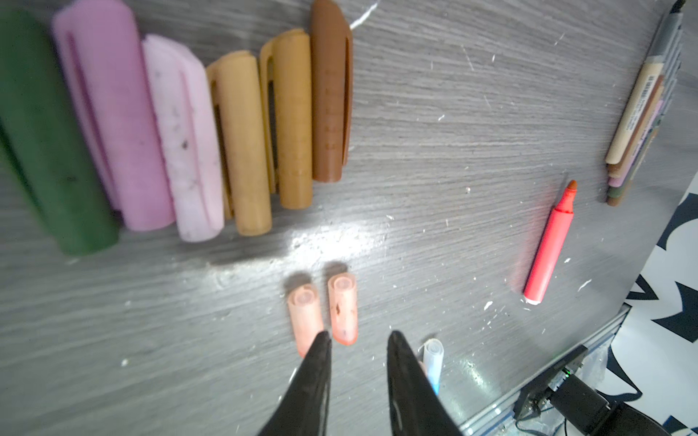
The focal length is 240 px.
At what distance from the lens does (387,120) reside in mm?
115

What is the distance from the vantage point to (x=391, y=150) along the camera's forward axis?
0.122 meters

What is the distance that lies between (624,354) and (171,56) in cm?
91.7

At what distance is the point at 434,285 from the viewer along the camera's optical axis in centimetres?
17.9

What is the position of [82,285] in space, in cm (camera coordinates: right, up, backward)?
(-9.4, -2.4, -8.4)

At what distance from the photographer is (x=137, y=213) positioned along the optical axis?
7.4 cm

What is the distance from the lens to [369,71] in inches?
4.08

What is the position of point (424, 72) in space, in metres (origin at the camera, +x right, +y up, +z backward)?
(0.033, 0.061, -0.116)

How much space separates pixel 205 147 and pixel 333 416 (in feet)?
0.629

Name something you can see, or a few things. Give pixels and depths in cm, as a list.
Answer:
- brown cap (330,109): 9.0 cm
- tan pen (639,109): 21.2 cm

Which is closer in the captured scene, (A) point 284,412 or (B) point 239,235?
(A) point 284,412

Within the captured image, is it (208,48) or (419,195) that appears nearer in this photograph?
(208,48)

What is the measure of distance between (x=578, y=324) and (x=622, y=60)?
15.51 inches

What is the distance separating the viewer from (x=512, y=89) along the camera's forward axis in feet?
0.480

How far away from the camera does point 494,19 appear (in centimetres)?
12.3

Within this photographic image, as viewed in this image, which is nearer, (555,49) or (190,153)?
(190,153)

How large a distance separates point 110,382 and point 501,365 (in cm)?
36.8

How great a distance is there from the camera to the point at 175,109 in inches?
2.68
